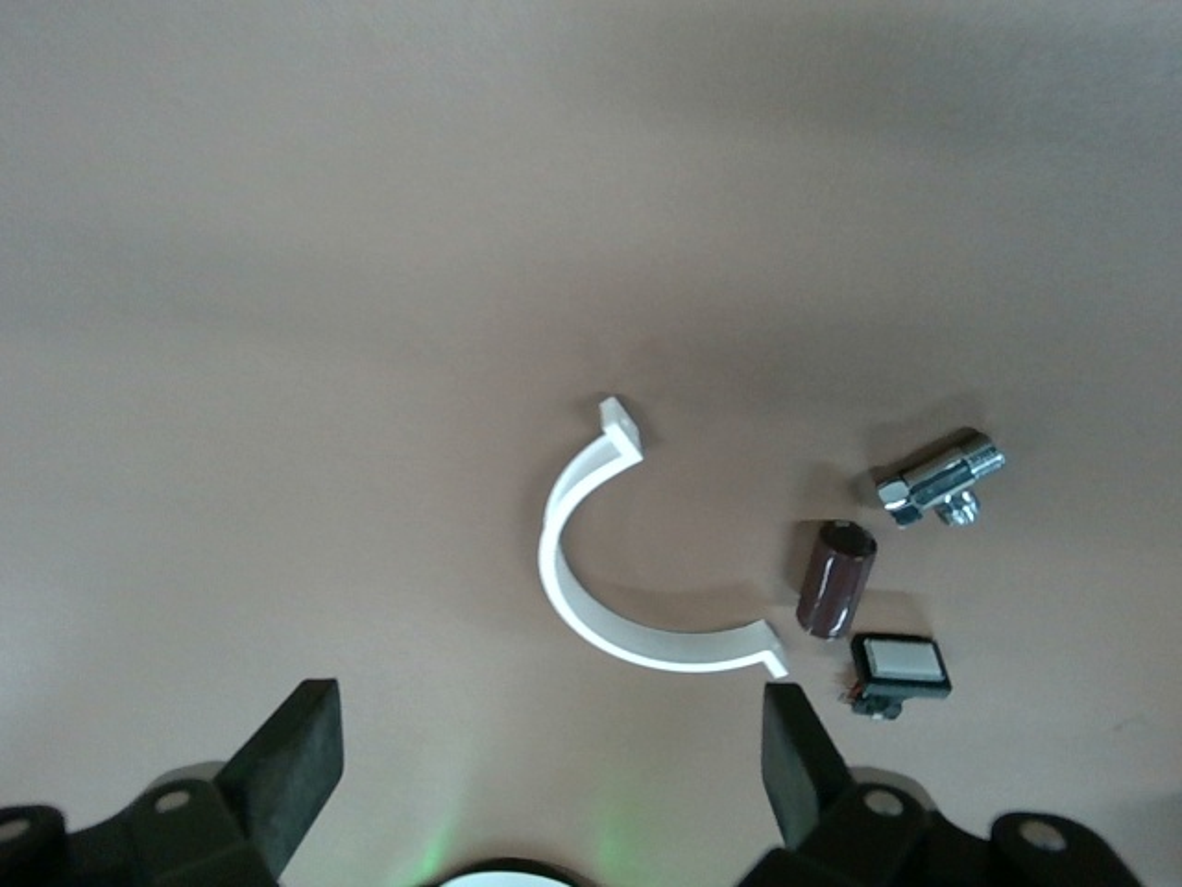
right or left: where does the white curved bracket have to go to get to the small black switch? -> right
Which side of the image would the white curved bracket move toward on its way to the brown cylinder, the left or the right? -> right
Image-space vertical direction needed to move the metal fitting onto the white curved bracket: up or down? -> down
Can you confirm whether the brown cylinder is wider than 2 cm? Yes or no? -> Yes.
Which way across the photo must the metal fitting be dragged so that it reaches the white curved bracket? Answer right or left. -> left
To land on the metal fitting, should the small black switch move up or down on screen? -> up
